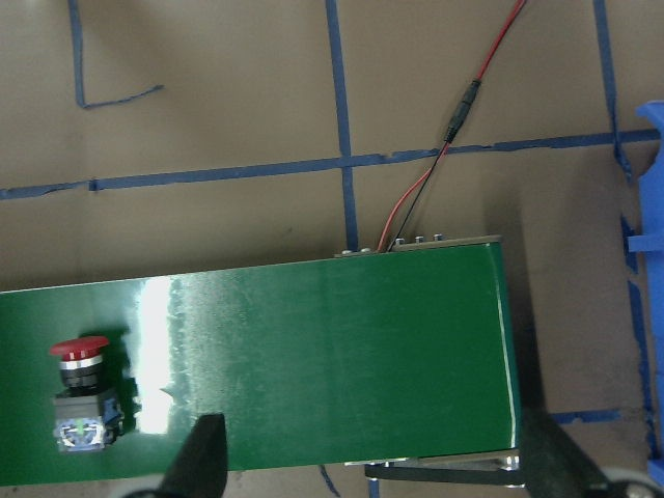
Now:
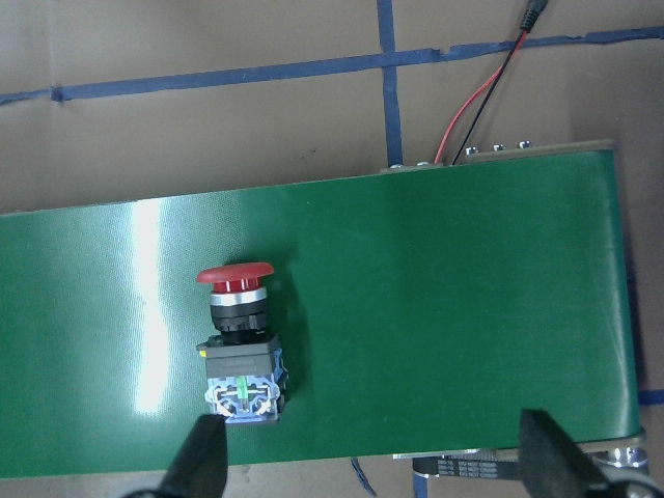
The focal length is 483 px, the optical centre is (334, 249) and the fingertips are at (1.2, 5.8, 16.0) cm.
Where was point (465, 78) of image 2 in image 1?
[404, 176]
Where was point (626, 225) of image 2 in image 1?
[522, 291]
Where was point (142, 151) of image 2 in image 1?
[159, 230]
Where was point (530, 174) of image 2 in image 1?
[440, 261]
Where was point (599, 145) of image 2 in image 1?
[491, 239]
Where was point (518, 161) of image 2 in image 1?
[431, 250]
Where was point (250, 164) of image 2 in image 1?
[242, 240]
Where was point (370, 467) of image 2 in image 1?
[334, 474]
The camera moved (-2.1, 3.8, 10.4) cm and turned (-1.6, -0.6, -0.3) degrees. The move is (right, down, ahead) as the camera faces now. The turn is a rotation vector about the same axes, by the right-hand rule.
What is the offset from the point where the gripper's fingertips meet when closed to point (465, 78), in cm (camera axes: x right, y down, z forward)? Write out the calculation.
Same point in image 1: (404, 176)
Lens distortion: small
With the camera's turn undone = (404, 176) rotated by (1.6, 0.6, 0.3) degrees = (410, 162)
Parallax in y = 162 - 78 = 84 px
Pixels from centre = 162 - 249 = -87 px
Depth = (focal length · move down - pixels from centre · move ahead) / parallax = (483 · 3.8 - (-87) · 10.4) / 84 = (1835.4 - (-904.8)) / 84 = 2740.2 / 84 = 32.6 cm
Right of the camera = (x - centre x) · depth / focal length = (465 - 334) · 32.6 / 483 = 8.8 cm
Down from the camera = (y - centre y) · depth / focal length = (78 - 249) · 32.6 / 483 = -11.5 cm
From the fingertips = (right, down, depth) - fingertips = (8.8, -11.5, 32.6) - (1.2, 5.8, 16.0) = (7.6, -17.3, 16.6) cm
Between the fingers? no
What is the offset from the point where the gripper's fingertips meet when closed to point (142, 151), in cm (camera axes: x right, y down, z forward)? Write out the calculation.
Same point in image 1: (159, 230)
Lens distortion: small
With the camera's turn undone = (159, 230) rotated by (1.6, 0.6, 0.3) degrees = (165, 216)
Parallax in y = 216 - 151 = 65 px
Pixels from centre = 216 - 249 = -33 px
Depth = (focal length · move down - pixels from centre · move ahead) / parallax = (483 · 3.8 - (-33) · 10.4) / 65 = (1835.4 - (-343.2)) / 65 = 2178.6 / 65 = 33.5 cm
Right of the camera = (x - centre x) · depth / focal length = (142 - 334) · 33.5 / 483 = -13.3 cm
Down from the camera = (y - centre y) · depth / focal length = (151 - 249) · 33.5 / 483 = -6.8 cm
From the fingertips = (right, down, depth) - fingertips = (-13.3, -6.8, 33.5) - (1.2, 5.8, 16.0) = (-14.5, -12.6, 17.5) cm
Between the fingers? no
